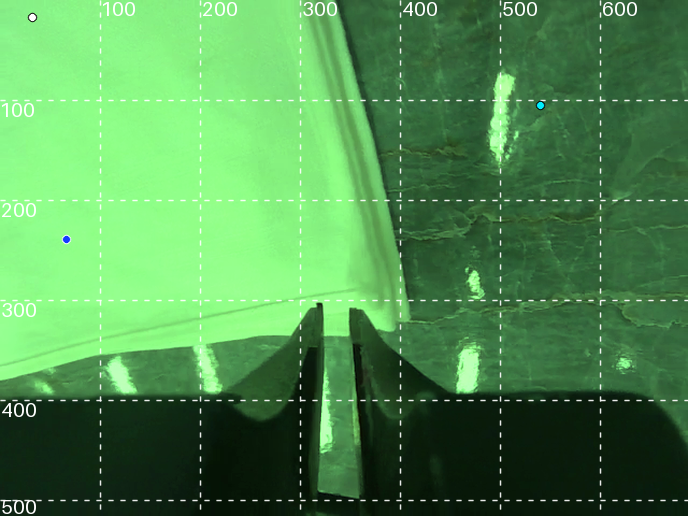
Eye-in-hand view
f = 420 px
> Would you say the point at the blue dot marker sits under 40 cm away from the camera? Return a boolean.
True
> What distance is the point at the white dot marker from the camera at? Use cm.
15.2 cm
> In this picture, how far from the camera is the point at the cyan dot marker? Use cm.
13.2 cm
